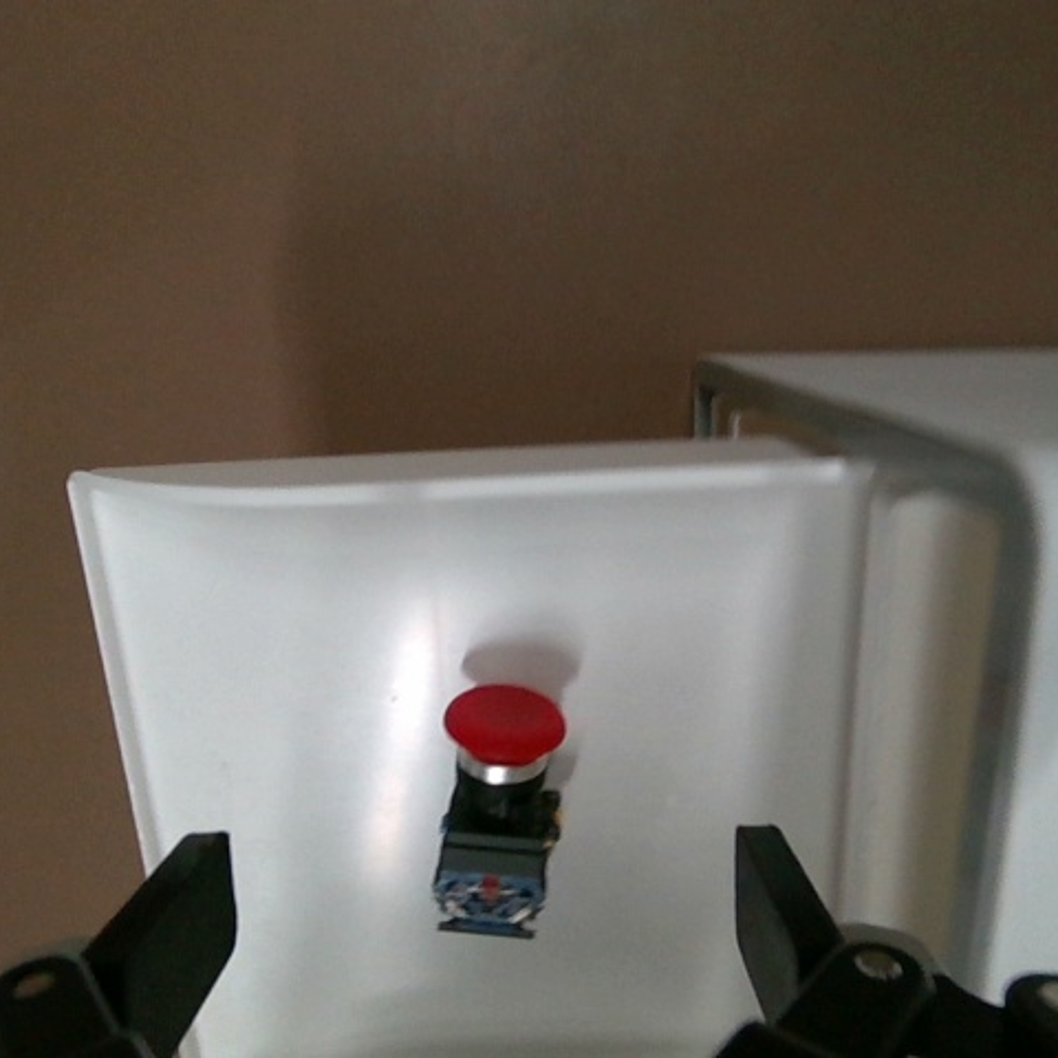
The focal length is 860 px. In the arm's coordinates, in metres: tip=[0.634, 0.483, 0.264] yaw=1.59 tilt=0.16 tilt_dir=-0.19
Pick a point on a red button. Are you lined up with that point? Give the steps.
Red button: at (508, 726)
Spot straight below the gripper: (514, 619)
Offset right in the picture ≈ -0.002 m
Offset up in the picture ≈ -0.030 m
Picture right, in the arm's axes = (cos(yaw), sin(yaw)) = (cos(1.59), sin(1.59)) = (-0.019, 1.000)
Picture up, in the arm's axes = (-sin(yaw), cos(yaw)) = (-1.000, -0.019)
Move = offset right × picture right + offset up × picture up = -0.002 × (-0.019, 1.000) + (-0.030) × (-1.000, -0.019) = (0.030, -0.001) m
Target = tip + move = (0.634, 0.483) + (0.030, -0.001) = (0.664, 0.482) m
Length of the move = √(0.030² + (-0.001)²) = 0.030 m
Lined up (within 0.02 m)? 0.030 ≥ 0.02, so no
